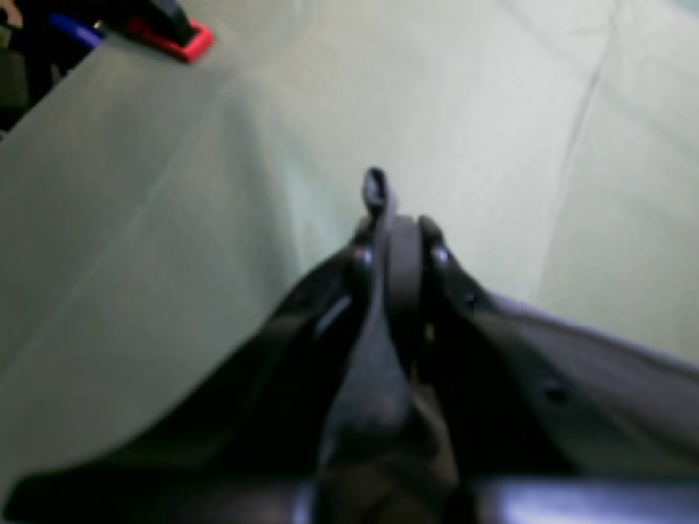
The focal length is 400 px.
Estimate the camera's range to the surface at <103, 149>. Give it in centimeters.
26.8 centimeters.
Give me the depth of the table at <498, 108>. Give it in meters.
0.285 meters, roughly.
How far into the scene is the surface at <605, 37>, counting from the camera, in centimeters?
Depth: 31.6 centimeters.
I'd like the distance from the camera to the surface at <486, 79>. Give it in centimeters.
About 29.6 centimeters from the camera.
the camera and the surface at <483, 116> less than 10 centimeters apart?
Nope.
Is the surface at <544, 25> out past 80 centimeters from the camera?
Nope.
